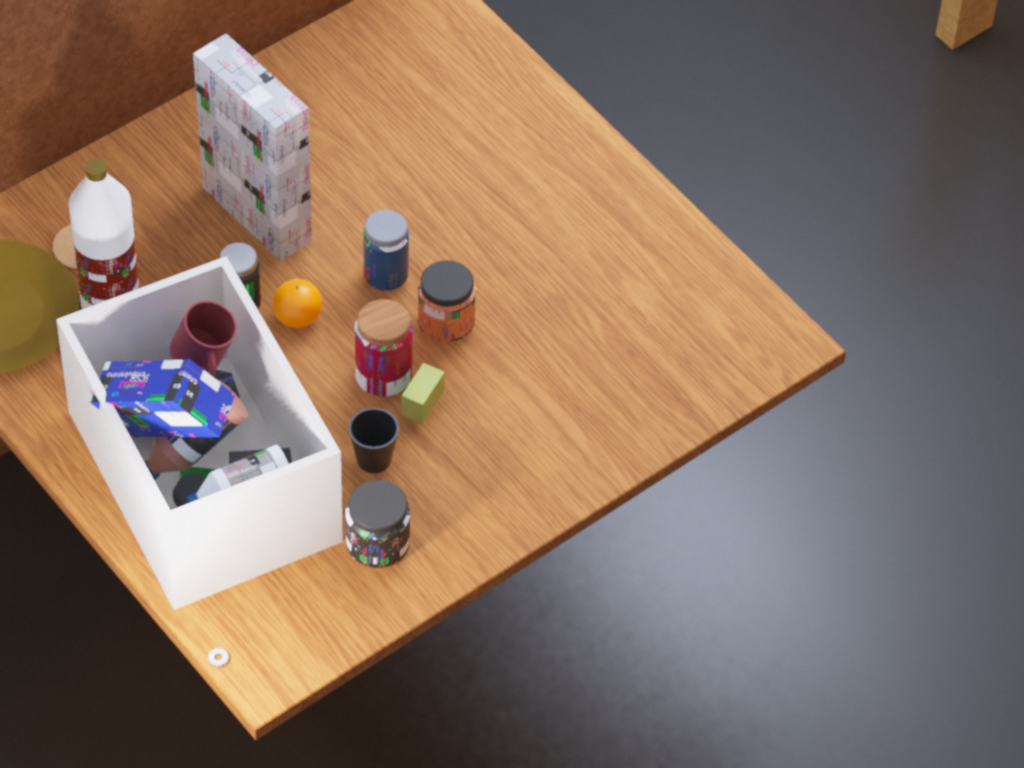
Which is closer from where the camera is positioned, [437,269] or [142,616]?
[437,269]

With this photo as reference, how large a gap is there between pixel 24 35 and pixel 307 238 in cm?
52.3

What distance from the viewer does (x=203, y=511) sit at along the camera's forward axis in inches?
177.74

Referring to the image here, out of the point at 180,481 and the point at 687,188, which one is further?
the point at 687,188

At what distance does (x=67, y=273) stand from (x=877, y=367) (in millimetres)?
1508

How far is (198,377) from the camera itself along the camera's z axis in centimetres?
455.3

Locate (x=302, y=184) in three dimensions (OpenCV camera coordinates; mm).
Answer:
(-310, -295, 4942)

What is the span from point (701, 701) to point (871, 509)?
48.0 centimetres

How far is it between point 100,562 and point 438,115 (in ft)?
3.077

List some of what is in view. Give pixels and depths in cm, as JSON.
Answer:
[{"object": "bottle", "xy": [102, 237], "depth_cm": 479.4}, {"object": "jar", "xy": [383, 348], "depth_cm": 479.9}]

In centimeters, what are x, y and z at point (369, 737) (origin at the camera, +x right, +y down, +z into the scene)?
(-22.6, 55.9, 528.6)

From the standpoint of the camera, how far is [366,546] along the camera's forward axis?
4.670 meters

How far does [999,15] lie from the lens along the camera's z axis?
6.251 metres

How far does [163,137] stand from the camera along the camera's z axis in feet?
16.992

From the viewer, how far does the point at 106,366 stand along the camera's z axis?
464.1 centimetres

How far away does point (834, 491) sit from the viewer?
559.4 cm

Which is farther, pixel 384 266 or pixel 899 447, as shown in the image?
pixel 899 447

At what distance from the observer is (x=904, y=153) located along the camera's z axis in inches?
237.88
